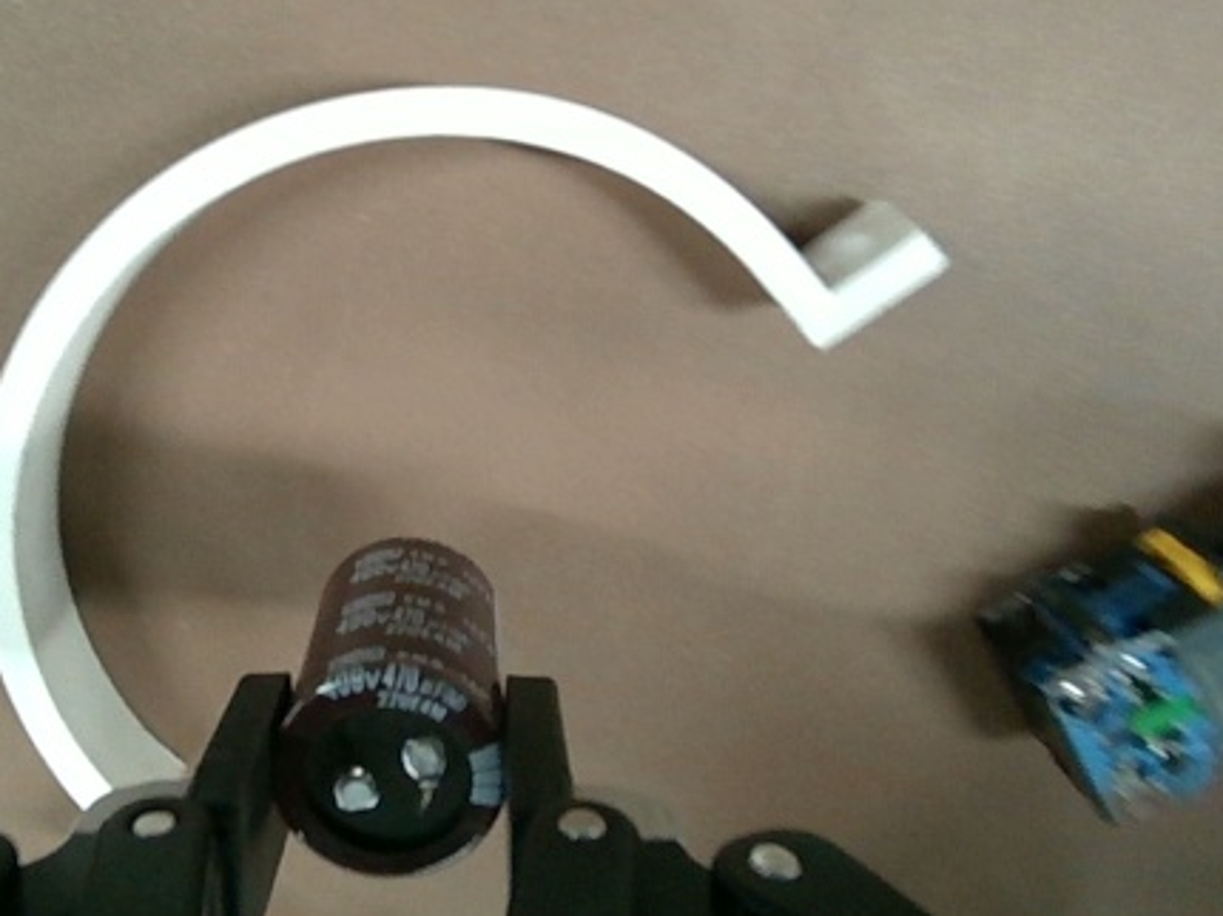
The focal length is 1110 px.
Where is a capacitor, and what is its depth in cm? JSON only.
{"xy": [388, 741], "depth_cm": 13.9}
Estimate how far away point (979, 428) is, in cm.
21.2
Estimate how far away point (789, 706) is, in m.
0.226
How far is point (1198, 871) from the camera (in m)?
0.239
